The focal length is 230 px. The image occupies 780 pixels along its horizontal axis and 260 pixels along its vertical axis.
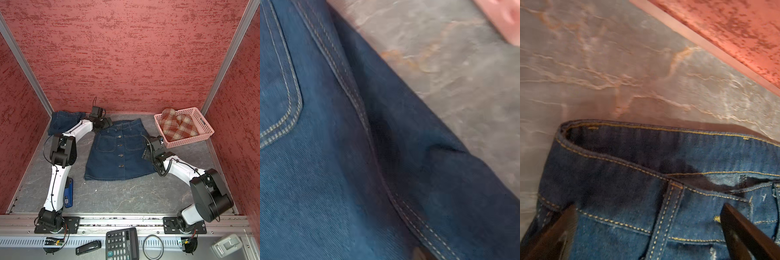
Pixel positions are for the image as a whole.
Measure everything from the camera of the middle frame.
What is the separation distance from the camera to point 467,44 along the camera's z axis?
0.172 m

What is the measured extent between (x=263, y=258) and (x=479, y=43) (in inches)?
7.71

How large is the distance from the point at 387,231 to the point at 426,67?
4.17 inches

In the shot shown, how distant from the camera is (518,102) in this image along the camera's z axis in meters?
0.165

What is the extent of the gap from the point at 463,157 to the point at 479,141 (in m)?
0.018

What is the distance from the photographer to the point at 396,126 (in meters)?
0.154

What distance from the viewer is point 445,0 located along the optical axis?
17.8cm

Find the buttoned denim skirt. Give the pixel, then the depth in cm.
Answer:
[290, 180], 14.0 cm

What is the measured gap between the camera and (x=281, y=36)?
0.512 ft

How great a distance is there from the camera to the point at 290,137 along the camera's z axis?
0.475ft

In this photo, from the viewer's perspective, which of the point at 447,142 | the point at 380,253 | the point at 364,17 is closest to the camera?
the point at 380,253

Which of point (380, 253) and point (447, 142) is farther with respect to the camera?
point (447, 142)

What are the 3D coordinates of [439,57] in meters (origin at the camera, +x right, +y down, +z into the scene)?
(0.032, -0.047, 0.172)

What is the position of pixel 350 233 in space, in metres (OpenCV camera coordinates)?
(-0.024, 0.058, 0.134)

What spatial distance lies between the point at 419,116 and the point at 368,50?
58 mm

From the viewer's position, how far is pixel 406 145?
0.153m

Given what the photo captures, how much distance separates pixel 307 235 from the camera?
13.5 centimetres

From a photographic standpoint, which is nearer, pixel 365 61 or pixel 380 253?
pixel 380 253
